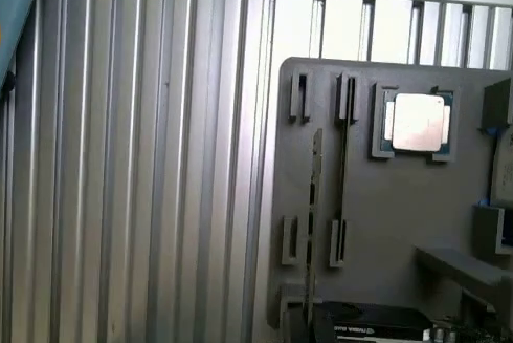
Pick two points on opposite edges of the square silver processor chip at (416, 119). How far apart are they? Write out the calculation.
Actual size ~ 4.3 cm
Opposite edges: (416, 93), (416, 150)
Size in the image = 150 - 93 = 57 px
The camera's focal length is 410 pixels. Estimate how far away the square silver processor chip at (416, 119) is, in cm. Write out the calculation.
Distance = focal length * actual size / size in the image = 410 * 4.3 / 57 = 30.9 cm
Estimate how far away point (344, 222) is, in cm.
31.3
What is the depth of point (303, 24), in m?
0.33
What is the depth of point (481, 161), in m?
0.33
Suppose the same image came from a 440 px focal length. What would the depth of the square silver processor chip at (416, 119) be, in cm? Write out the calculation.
Distance = focal length * actual size / size in the image = 440 * 4.3 / 57 = 33.2 cm
